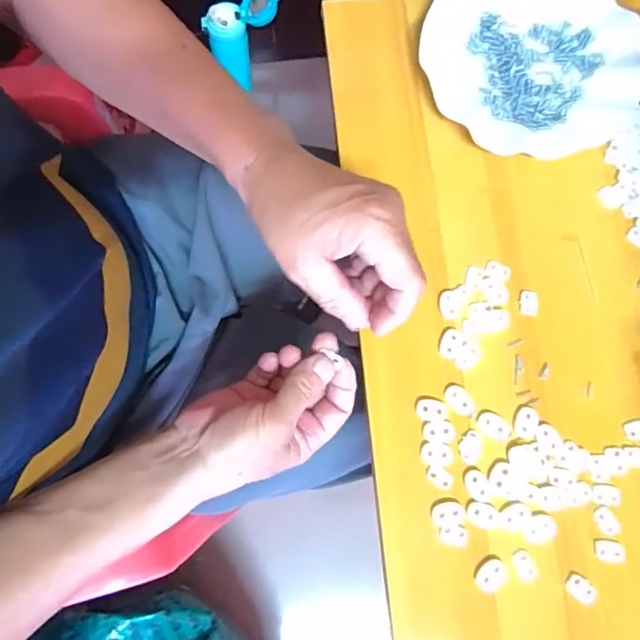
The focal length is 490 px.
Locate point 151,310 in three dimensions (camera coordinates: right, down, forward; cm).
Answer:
(-15.4, -0.9, 44.2)

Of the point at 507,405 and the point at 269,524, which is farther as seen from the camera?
the point at 269,524

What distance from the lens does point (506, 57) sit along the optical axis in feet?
1.425

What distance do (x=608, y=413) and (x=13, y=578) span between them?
1.381 ft

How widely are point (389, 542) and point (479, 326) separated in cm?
17.5

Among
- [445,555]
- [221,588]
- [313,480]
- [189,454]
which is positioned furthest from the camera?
[221,588]

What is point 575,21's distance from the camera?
0.441 m

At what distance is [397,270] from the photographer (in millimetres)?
284

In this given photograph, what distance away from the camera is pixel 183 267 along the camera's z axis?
0.471 metres

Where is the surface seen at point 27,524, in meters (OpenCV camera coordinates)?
(-0.185, 0.129, 0.302)

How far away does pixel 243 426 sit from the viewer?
309 millimetres

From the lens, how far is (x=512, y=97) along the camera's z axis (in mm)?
428

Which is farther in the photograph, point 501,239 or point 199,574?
point 199,574

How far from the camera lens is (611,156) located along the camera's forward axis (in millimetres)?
430

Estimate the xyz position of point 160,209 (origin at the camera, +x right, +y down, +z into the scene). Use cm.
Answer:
(-15.2, -10.5, 45.8)

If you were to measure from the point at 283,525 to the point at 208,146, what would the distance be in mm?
797

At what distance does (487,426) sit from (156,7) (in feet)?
1.190

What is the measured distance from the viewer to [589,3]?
438 mm

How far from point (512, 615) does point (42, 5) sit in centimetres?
50.6

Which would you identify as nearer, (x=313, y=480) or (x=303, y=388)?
(x=303, y=388)

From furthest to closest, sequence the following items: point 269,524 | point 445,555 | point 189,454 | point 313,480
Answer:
1. point 269,524
2. point 313,480
3. point 445,555
4. point 189,454

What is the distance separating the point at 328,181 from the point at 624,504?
31.5 centimetres

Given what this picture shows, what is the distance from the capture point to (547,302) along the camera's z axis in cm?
39.9
